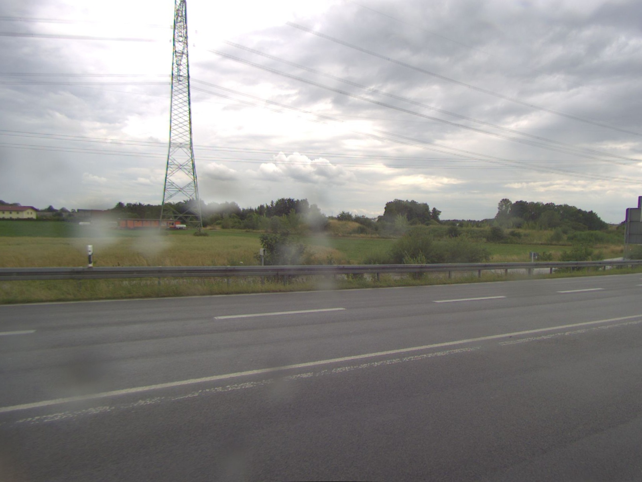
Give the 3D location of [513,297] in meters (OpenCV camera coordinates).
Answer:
(5.48, 1.54, 11.05)

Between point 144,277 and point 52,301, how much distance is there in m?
2.64

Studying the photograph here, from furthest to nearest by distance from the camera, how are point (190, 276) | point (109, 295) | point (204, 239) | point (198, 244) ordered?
point (204, 239), point (198, 244), point (190, 276), point (109, 295)

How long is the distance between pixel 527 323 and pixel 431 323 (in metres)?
1.86

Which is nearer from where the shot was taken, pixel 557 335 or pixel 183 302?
pixel 557 335

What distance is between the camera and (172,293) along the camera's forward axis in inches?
447

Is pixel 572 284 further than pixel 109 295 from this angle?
Yes

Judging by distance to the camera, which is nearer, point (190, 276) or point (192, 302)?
point (192, 302)

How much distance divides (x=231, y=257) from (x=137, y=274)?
22.2 m

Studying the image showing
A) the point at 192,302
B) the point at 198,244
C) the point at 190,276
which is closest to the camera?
the point at 192,302

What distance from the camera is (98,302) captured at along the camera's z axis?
9171 millimetres

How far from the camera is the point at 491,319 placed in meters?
7.75

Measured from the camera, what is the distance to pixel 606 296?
37.1 feet

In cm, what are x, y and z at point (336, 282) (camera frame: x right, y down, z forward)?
(54, 141, 1382)

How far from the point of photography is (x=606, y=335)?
655cm

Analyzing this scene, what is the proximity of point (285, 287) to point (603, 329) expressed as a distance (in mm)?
8600

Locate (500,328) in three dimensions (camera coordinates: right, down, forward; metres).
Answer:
(3.28, 1.54, 7.10)

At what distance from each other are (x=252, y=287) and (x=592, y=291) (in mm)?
10995

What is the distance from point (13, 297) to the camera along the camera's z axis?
967 cm

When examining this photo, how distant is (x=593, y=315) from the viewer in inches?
332

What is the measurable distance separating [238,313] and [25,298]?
5.59m

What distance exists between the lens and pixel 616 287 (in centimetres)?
1413

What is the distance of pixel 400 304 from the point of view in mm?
9646
